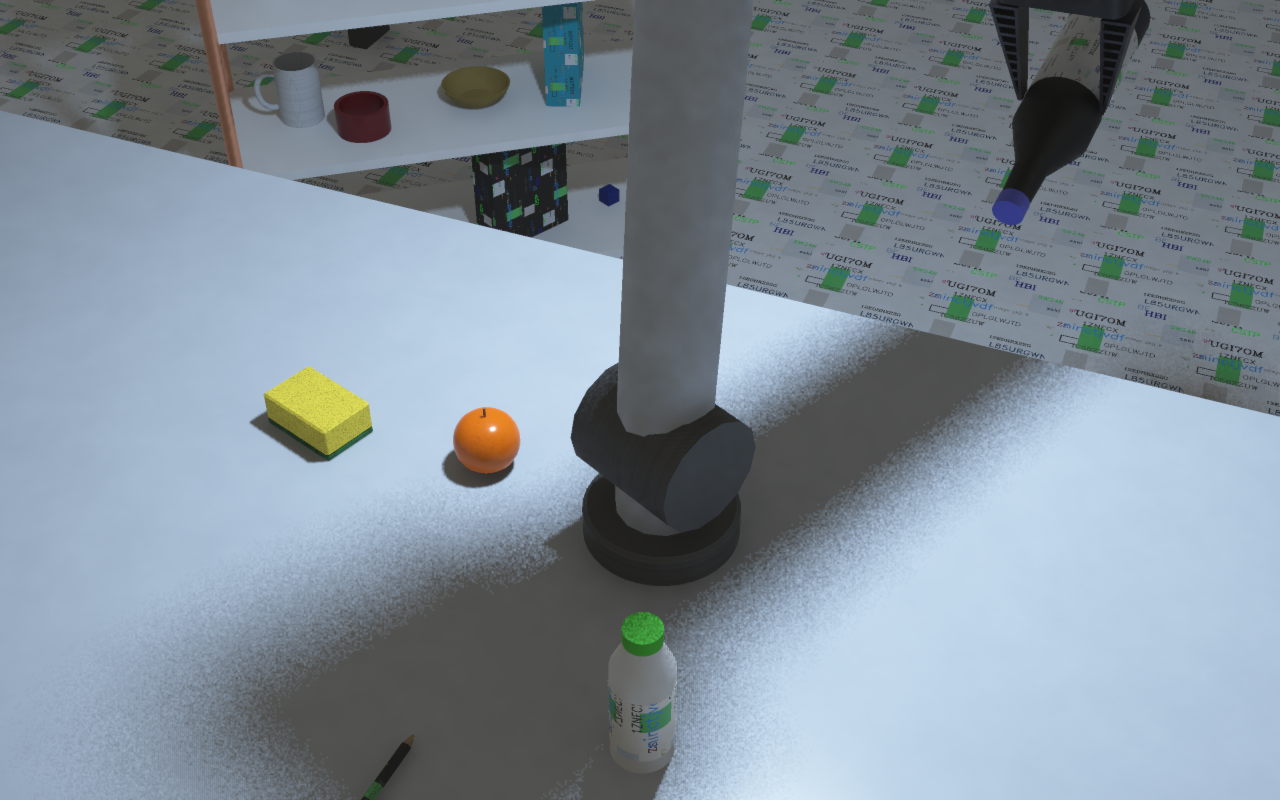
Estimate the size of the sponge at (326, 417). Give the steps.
Real span ≈ 9.6 cm
Opposite edges: (277, 385), (359, 439)
Span in pixels = √((359 - 277)² + (439 - 385)²) = 98 px
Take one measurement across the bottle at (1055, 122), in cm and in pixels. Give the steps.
Real span ≈ 7.4 cm
Opposite edges: (1020, 104), (1090, 140)
Span in pixels = √((1090 - 1020)² + (140 - 104)²) = 79 px
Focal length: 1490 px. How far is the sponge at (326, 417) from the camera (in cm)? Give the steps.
Depth = focal length × real span / span in pixels = 1490 × 9.6 / 98 = 146.0 cm
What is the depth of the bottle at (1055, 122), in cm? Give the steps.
Depth = focal length × real span / span in pixels = 1490 × 7.4 / 79 = 139.6 cm
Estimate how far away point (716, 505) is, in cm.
124.3
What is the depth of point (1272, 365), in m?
2.481
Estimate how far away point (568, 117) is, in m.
2.567
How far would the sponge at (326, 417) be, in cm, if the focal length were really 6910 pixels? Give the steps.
Depth = focal length × real span / span in pixels = 6910 × 9.6 / 98 = 676.9 cm
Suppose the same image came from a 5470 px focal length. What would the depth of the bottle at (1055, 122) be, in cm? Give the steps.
Depth = focal length × real span / span in pixels = 5470 × 7.4 / 79 = 512.4 cm
